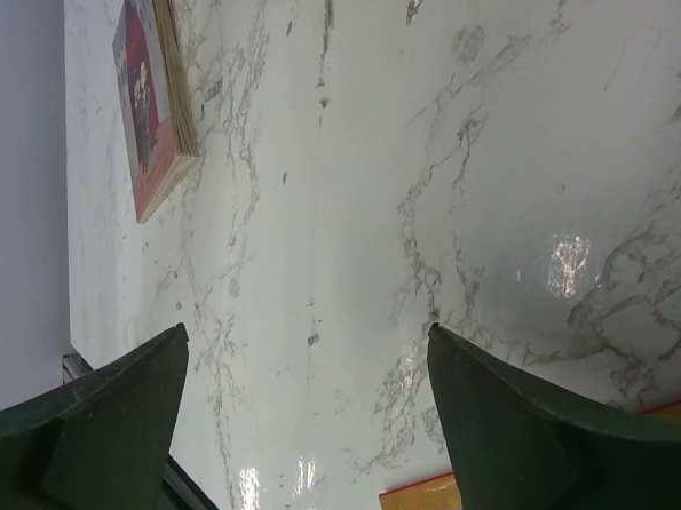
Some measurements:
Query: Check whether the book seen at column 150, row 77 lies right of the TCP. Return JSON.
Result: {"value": false}
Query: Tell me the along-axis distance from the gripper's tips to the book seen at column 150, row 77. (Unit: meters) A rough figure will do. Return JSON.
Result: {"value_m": 0.28}
